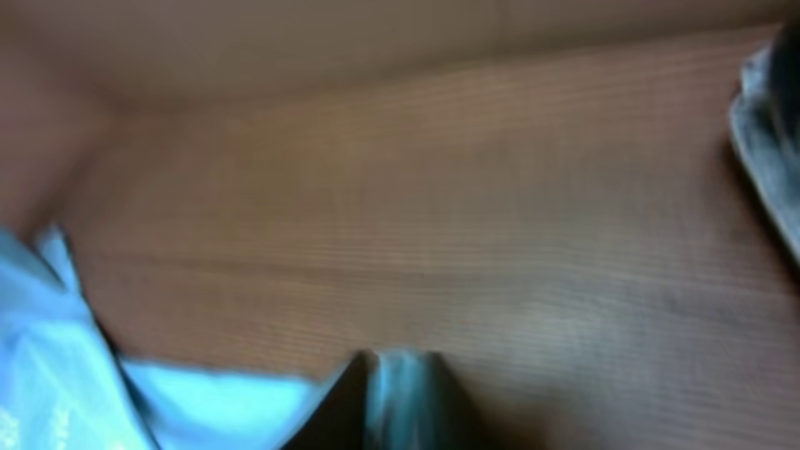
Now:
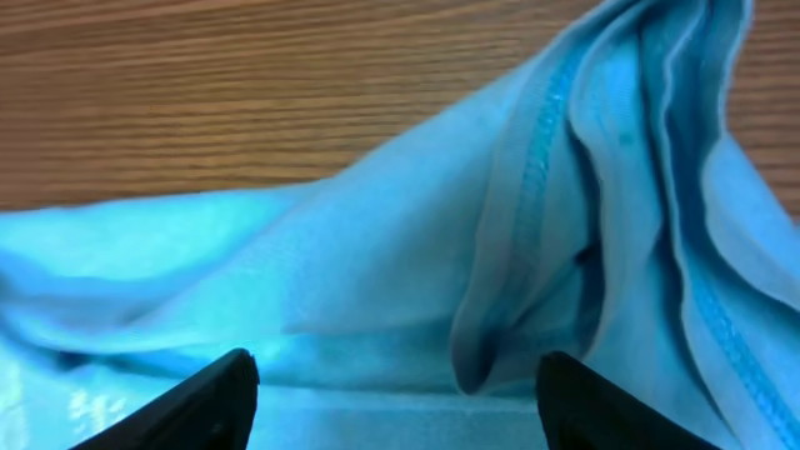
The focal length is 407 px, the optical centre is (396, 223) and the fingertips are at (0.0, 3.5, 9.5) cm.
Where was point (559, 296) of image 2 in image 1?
out of view
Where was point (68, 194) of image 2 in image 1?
[218, 359]
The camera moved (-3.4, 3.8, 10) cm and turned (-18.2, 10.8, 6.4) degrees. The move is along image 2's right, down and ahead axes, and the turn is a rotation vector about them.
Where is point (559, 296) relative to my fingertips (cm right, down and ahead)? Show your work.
In image 1: out of view, so can't triangulate
Depth by eye: about 11.4 cm
Right of the camera = (x - centre x) * depth / focal length = (559 - 396) * 11.4 / 407 = 4.6 cm
Down from the camera = (y - centre y) * depth / focal length = (296 - 223) * 11.4 / 407 = 2.0 cm
From the fingertips = (right, down, depth) - fingertips = (4.6, 2.0, 11.4) - (0.0, 3.5, 9.5) = (4.6, -1.5, 1.9) cm
Is that point where the fingertips would close? no
